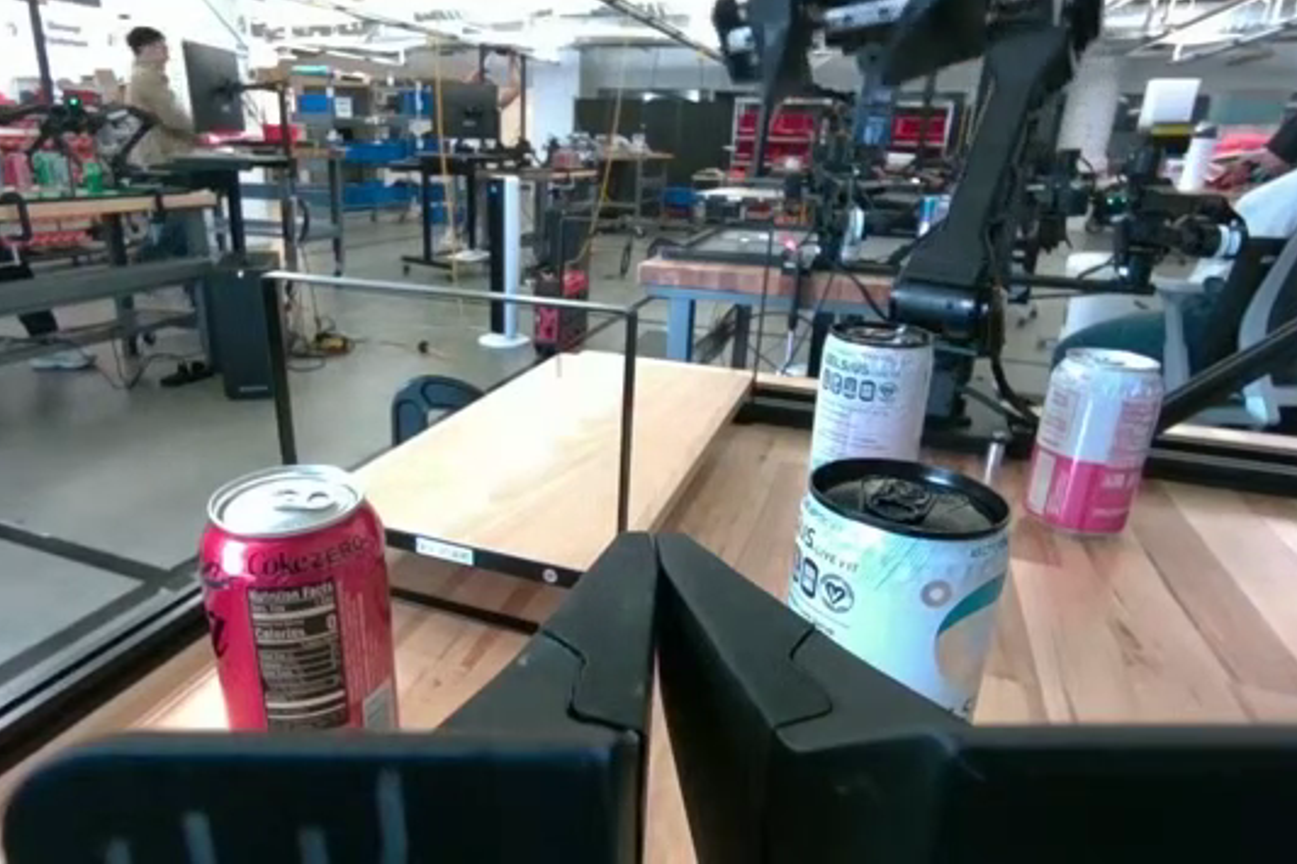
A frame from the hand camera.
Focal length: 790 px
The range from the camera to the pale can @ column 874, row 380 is 411 millimetres.
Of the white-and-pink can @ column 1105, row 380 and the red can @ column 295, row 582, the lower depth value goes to the red can.
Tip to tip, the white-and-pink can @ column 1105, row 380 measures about 127 millimetres.
